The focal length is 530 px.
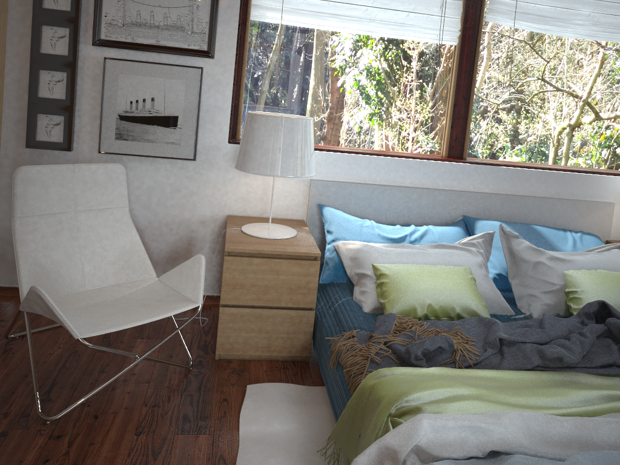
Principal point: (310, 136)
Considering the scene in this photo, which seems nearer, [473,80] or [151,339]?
[151,339]

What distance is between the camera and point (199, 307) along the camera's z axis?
6.99ft

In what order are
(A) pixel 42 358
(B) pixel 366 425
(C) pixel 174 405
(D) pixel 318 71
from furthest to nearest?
(D) pixel 318 71
(A) pixel 42 358
(C) pixel 174 405
(B) pixel 366 425

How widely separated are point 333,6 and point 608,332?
2036 mm

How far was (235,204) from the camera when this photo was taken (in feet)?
9.60

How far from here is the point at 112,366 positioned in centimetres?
222

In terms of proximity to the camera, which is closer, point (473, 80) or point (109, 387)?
point (109, 387)

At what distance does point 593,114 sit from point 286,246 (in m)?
2.20

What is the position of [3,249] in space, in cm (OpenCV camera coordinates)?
(-161, 60, 278)

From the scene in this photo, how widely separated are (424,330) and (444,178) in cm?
124

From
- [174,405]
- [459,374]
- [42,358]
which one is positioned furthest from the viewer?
[42,358]

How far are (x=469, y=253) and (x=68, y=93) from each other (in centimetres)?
217

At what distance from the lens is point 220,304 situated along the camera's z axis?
92.0 inches

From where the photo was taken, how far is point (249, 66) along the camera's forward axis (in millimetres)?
3009

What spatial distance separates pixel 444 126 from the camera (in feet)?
10.5

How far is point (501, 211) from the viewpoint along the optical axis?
311 centimetres

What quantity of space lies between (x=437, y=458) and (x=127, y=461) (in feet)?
3.28

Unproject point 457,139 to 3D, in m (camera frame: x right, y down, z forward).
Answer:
(0.90, 0.02, 3.21)

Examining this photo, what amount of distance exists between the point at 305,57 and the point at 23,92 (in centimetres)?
150

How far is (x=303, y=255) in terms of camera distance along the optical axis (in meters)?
2.38

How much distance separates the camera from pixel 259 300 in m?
2.34

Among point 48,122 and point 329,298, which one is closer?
point 329,298

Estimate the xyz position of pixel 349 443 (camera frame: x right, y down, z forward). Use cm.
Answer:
(12, 95, 164)
